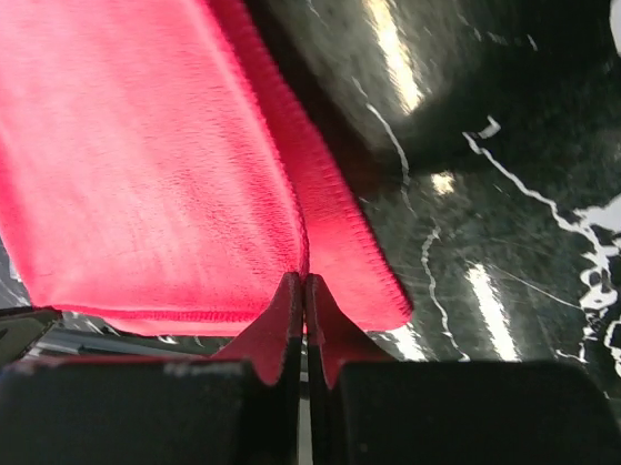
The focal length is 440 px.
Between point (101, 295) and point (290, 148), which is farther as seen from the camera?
point (101, 295)

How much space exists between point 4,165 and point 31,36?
0.366 feet

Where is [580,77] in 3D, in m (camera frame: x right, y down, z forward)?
(0.068, -0.039, 0.108)

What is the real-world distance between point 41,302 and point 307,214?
27.1 cm

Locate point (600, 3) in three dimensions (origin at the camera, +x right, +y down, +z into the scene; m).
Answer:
(0.066, -0.052, 0.097)

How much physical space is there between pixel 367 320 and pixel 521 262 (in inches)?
2.99

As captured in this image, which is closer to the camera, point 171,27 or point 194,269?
point 171,27

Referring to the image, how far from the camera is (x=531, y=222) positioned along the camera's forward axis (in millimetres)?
139

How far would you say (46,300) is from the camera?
333 millimetres

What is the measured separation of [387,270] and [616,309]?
8.0 centimetres

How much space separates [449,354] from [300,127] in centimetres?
12.3

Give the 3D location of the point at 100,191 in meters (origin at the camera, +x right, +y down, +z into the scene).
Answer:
(-0.114, -0.022, 0.234)

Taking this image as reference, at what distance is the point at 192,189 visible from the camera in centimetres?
19.6

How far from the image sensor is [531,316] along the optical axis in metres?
0.16

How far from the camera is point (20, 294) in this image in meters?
0.49

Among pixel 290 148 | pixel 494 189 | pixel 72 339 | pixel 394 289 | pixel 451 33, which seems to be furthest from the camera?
pixel 72 339

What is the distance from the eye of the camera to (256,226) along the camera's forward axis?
0.19 meters

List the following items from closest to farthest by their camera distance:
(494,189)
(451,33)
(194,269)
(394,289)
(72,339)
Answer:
(451,33), (494,189), (394,289), (194,269), (72,339)

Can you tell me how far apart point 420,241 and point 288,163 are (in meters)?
0.06

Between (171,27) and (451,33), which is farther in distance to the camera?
(171,27)

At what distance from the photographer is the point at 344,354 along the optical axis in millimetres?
80

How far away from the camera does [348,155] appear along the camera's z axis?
0.515ft

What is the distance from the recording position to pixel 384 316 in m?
0.20
